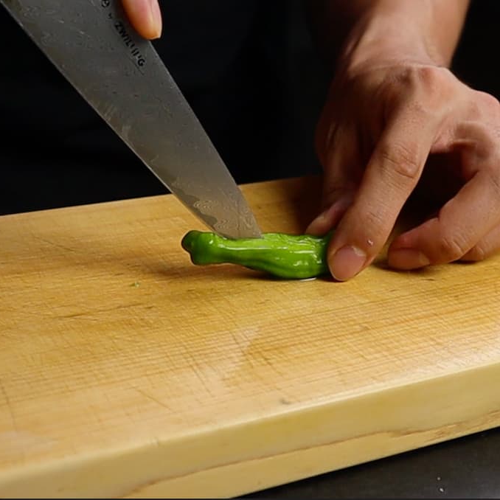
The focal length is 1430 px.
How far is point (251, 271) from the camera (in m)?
0.635
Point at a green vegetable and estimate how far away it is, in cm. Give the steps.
Location: (262, 253)
Endpoints: (182, 246), (325, 258)
Size in the image = sqrt((325 - 182)**2 + (258 - 246)**2) = 144 px
Real size ~ 6.3 cm
Depth = focal length * real size / size in the image = 1430 * 6.3 / 144 = 62.6 cm
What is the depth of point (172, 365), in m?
0.552
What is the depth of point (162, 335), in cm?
57.3
